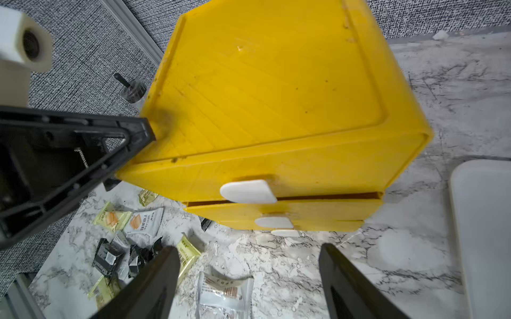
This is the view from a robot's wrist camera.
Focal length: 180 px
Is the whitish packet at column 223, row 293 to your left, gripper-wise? Yes
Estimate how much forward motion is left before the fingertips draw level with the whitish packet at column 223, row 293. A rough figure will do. 3 in
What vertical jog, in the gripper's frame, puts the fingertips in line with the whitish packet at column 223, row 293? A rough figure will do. 8 in down
